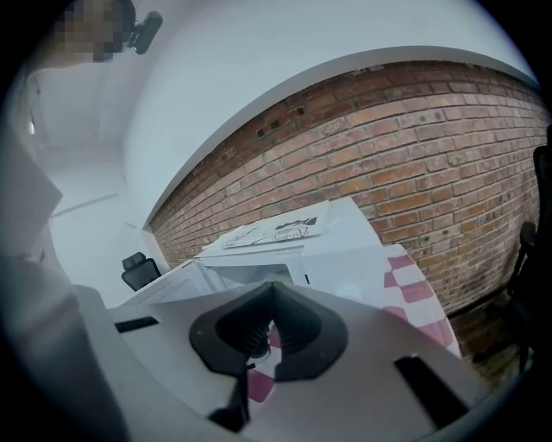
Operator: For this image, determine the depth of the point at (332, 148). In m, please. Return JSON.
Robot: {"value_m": 0.428}
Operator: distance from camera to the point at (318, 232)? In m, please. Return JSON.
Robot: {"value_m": 0.181}
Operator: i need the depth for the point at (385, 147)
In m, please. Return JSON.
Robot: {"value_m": 0.345}
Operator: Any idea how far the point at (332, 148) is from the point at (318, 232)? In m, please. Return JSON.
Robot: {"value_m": 0.400}
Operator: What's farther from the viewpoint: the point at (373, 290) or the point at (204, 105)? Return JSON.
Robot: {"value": "point at (204, 105)"}
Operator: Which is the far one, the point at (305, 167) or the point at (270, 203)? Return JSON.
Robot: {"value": "point at (270, 203)"}
